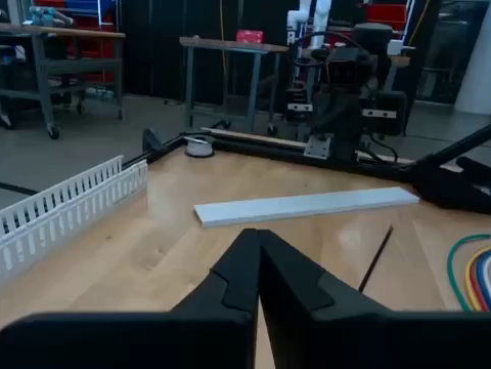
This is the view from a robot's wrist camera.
How far away along the pointing direction is the strip located at 218,214 from the gripper fingertips (cm)?
Answer:
About 32.8 centimetres.
Which way to the strip located at 218,214 from the tool tip, left or right?
Answer:
Left.
